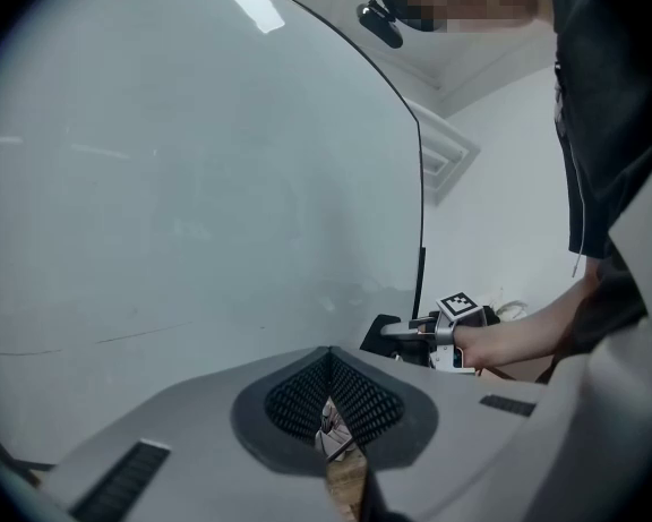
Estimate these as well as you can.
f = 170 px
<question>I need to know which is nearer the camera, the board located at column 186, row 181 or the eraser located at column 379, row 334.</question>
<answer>the board</answer>
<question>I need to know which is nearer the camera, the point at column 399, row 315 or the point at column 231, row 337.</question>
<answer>the point at column 231, row 337</answer>
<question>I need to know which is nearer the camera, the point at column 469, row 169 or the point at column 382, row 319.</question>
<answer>the point at column 382, row 319</answer>
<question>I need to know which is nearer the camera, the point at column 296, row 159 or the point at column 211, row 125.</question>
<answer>the point at column 211, row 125</answer>
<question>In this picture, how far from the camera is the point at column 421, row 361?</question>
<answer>26.5 centimetres</answer>
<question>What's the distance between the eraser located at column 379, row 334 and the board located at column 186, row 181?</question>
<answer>38.9 centimetres</answer>
